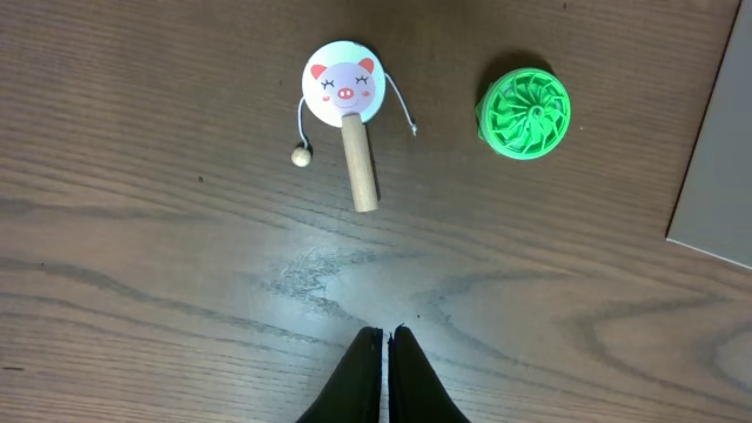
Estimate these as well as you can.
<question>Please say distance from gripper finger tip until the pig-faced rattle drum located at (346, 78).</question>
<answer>17.4 centimetres in a straight line.</answer>
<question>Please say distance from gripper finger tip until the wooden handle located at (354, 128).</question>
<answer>15.8 centimetres in a straight line.</answer>
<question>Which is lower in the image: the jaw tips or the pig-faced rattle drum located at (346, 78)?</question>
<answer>The jaw tips are lower in the image.</answer>
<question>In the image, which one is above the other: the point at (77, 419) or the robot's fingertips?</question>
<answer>The robot's fingertips appear above the point at (77, 419) in the image.</answer>
